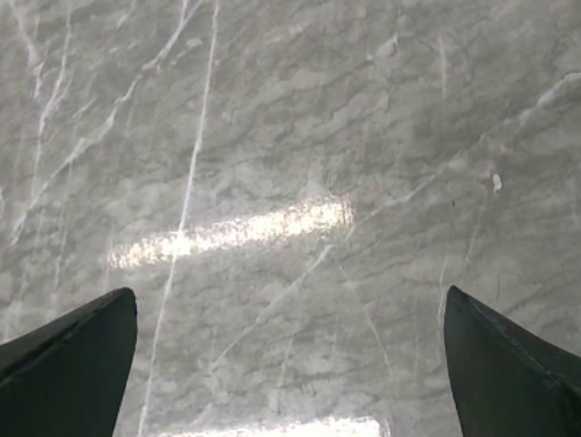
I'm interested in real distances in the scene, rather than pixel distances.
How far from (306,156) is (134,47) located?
0.122 metres

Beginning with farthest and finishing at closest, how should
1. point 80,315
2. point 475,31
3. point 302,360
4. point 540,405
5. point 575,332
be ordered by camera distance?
point 302,360 > point 475,31 > point 575,332 > point 80,315 > point 540,405

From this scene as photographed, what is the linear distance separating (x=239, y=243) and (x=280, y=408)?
0.086 meters

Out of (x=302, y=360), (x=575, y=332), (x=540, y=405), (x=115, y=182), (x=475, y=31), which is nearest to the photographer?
(x=540, y=405)

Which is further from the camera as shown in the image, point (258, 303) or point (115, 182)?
point (115, 182)

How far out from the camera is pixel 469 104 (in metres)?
0.264

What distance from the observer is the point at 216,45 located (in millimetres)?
310

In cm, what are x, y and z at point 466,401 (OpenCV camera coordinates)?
(3.9, 4.0, 12.4)

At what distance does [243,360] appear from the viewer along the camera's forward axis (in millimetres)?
296

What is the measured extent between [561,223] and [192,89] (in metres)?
0.197

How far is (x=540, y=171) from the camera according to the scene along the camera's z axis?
0.252 m

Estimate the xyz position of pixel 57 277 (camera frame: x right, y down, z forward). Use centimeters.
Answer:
(-13.7, 3.5, 33.8)

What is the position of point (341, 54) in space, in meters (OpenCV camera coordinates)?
(0.025, -0.081, 0.286)

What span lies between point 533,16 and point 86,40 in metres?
0.243

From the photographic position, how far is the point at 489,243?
0.257 metres

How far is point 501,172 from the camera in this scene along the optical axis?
0.257m

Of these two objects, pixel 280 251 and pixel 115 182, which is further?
pixel 115 182

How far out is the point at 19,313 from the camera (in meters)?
0.347

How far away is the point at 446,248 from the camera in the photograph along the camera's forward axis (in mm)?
264

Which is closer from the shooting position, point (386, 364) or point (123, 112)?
point (386, 364)

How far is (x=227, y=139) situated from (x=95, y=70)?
9.6 cm

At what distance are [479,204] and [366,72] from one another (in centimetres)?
8.5

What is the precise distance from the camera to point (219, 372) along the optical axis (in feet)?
0.984
